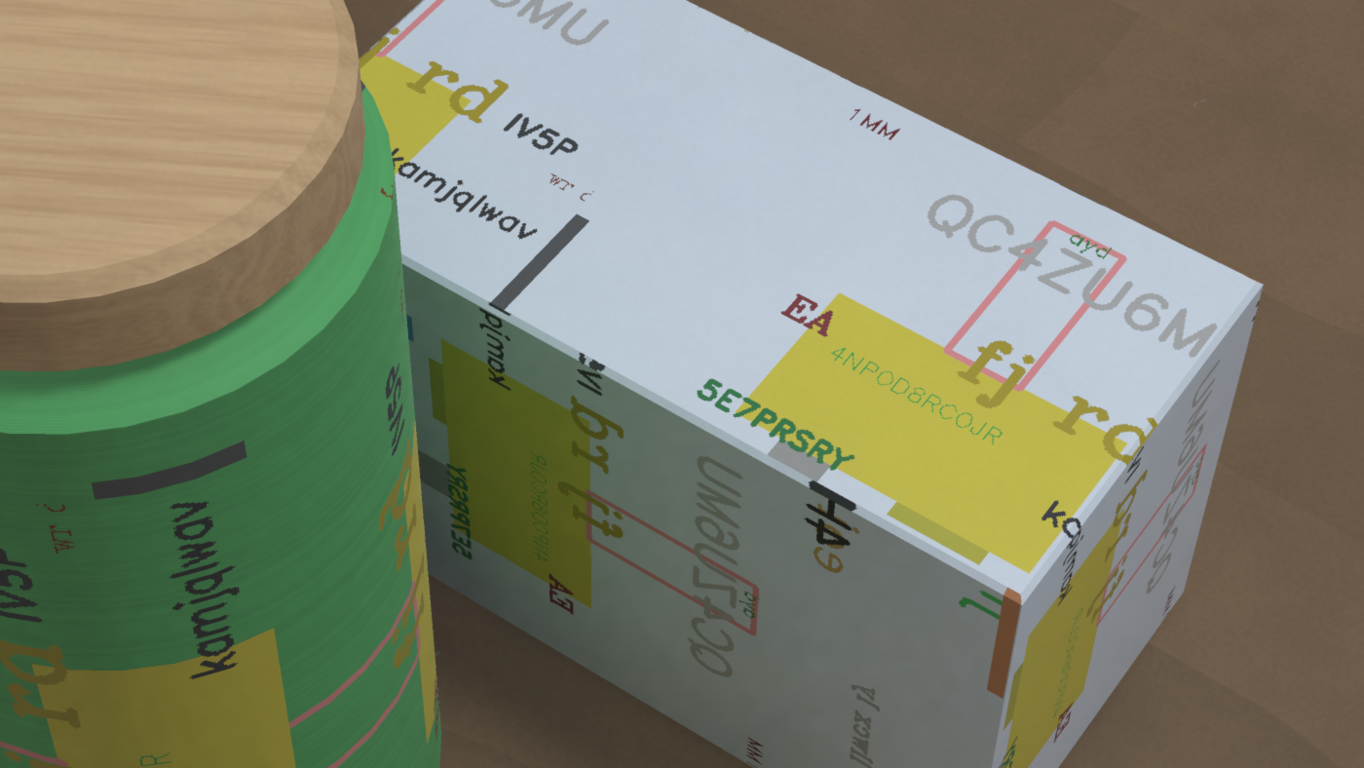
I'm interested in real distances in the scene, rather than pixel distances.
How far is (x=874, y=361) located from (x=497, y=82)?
7.2cm

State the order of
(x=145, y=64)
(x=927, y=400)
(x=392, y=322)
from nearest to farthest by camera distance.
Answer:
(x=145, y=64) < (x=392, y=322) < (x=927, y=400)

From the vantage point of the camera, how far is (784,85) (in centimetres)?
41.9

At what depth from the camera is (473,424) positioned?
1.363 ft

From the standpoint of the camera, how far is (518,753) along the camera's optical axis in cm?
43.5

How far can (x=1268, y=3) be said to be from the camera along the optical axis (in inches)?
21.17

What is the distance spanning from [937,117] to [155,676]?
8.48 inches

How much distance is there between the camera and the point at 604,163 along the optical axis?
409 mm

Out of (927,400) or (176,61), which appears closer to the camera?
(176,61)

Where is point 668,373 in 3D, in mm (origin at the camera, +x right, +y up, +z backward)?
(-2, 1, -386)

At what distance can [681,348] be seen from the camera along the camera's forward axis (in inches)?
15.30

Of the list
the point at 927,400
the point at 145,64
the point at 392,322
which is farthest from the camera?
the point at 927,400

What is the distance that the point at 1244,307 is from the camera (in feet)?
1.298

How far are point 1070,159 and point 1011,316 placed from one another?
0.125 m

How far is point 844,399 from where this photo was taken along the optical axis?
0.384 metres

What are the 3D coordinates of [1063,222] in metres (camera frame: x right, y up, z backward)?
(0.052, 0.022, -0.404)

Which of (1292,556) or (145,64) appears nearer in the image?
(145,64)

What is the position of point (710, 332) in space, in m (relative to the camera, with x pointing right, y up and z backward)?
(0.004, 0.007, -0.390)

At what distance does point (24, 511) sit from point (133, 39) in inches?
2.07

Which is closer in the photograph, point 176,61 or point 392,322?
point 176,61

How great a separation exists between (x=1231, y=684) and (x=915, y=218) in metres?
0.094

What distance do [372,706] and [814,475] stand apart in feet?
0.211

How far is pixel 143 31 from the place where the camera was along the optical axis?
0.322 meters
